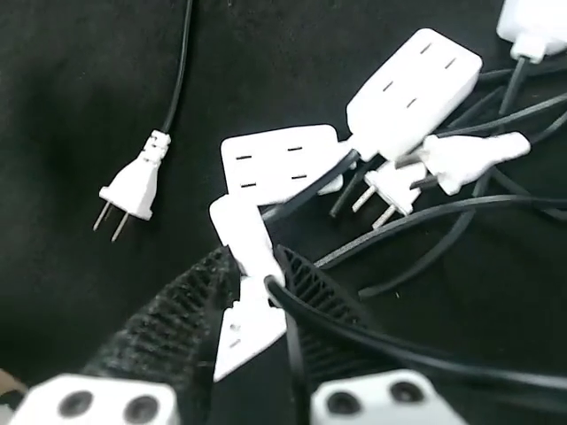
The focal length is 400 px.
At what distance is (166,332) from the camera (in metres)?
0.093

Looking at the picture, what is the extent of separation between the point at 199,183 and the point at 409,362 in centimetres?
12.5

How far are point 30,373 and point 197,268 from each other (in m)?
0.135

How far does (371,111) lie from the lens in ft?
0.516

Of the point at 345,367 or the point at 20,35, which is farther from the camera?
the point at 20,35

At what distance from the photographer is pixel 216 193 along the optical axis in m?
0.183

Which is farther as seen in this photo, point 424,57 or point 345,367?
point 424,57

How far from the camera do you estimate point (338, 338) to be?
9.2 cm

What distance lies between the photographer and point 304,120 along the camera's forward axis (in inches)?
7.02

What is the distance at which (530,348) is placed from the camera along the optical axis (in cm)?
18.2

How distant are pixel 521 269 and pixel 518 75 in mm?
83

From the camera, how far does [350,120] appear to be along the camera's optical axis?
0.526ft

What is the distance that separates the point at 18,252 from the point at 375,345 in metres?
0.175

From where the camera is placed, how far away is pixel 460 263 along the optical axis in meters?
0.180

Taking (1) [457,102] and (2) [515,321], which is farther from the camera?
(2) [515,321]

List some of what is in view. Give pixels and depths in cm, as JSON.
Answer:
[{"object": "white plug", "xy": [241, 232], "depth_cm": 13.4}]

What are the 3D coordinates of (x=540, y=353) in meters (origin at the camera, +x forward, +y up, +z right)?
(0.182, -0.067, 0.118)

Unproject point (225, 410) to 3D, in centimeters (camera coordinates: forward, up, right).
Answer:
(19.0, -9.6, -2.5)
